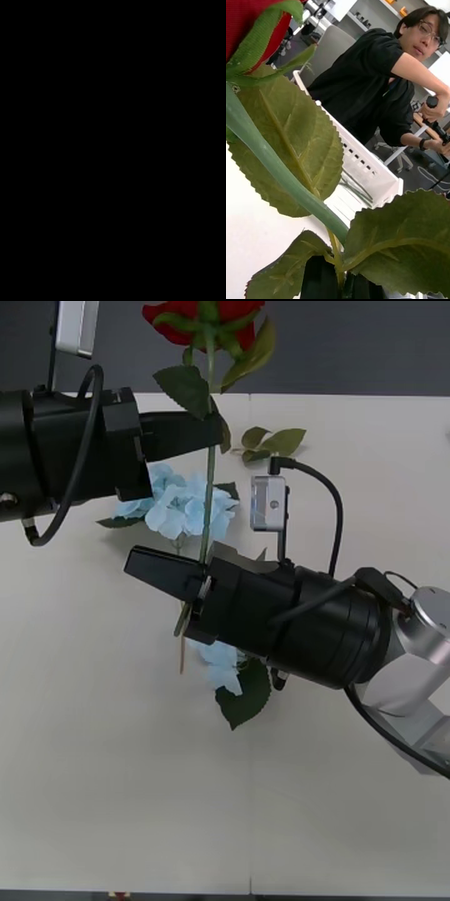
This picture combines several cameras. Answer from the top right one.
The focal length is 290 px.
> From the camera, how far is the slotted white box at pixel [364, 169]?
0.917 m.
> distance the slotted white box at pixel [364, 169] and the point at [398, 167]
2.859 m.
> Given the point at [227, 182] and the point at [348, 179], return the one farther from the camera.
The point at [348, 179].
